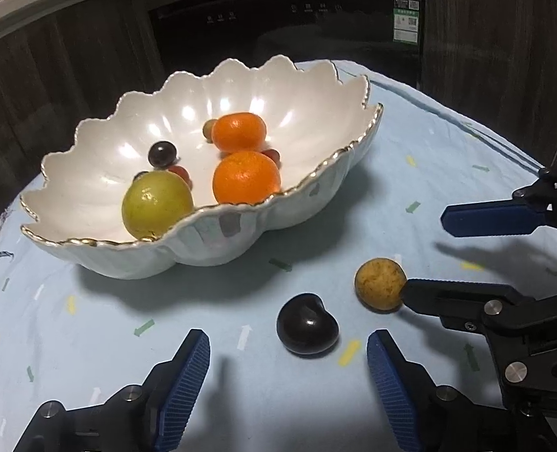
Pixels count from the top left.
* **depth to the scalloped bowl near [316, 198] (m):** 0.146
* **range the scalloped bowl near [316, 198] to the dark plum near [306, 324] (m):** 0.060
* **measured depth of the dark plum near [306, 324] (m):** 0.125
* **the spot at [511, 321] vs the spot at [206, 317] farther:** spot at [206, 317]
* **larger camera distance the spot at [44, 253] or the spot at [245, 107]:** spot at [245, 107]
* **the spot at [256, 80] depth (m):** 0.299
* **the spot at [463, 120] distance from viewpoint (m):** 0.276
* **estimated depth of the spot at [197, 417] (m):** 0.117
